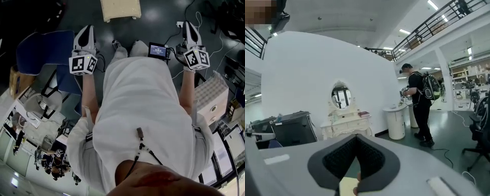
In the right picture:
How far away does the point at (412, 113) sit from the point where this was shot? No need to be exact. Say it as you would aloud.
One hundred eighty-seven centimetres.
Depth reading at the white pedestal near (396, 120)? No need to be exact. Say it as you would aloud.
One hundred fifty-four centimetres.
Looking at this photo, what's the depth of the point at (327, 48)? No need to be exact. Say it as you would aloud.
One hundred fifty-one centimetres.
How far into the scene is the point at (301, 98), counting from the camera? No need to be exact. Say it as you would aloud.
One hundred twenty-eight centimetres.
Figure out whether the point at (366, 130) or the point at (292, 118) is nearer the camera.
The point at (292, 118).
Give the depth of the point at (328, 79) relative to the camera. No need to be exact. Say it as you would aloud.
One hundred fifty-two centimetres.
